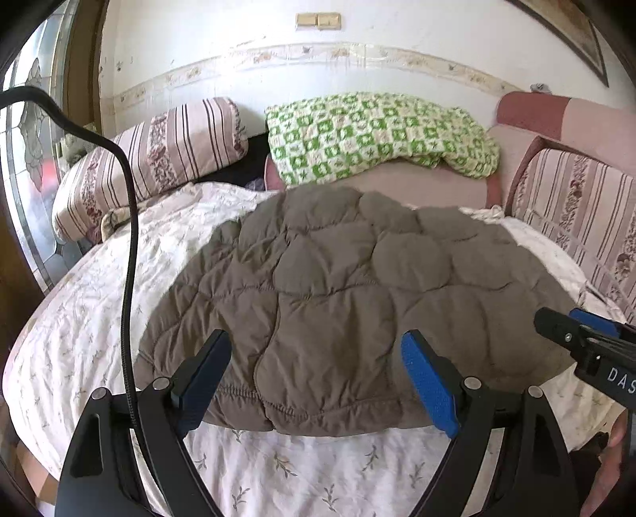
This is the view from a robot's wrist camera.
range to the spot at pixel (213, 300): 218 millimeters.
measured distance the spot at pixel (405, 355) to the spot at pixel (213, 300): 181 millimeters.
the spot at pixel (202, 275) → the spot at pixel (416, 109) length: 685 millimeters.
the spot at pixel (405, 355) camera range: 103 millimeters.
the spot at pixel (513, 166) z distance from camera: 616 millimeters.
